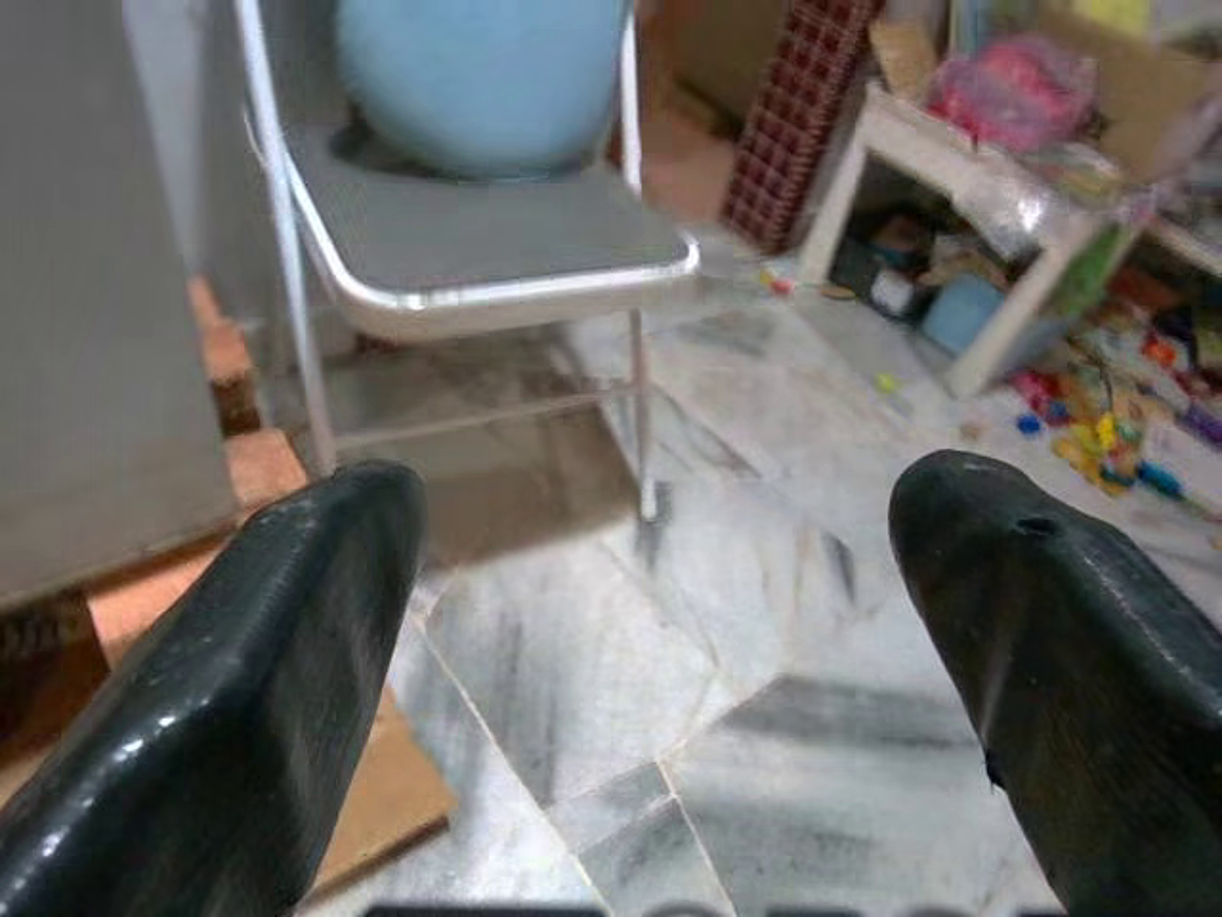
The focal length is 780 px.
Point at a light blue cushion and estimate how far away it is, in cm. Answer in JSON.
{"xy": [478, 86], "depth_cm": 80.3}
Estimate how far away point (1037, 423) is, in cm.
145.5
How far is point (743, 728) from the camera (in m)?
0.903
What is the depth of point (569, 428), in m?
1.179
